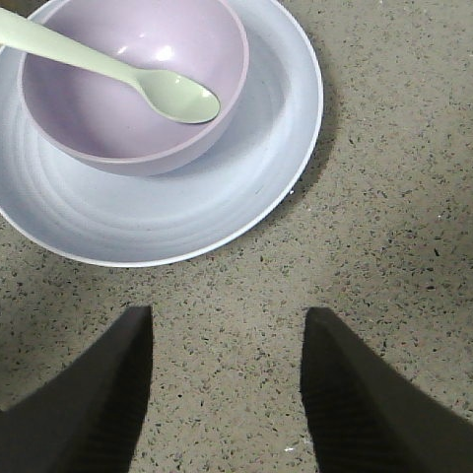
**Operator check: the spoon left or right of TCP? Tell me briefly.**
Hmm, left.

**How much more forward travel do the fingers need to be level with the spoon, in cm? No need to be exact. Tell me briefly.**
Roughly 23 centimetres.

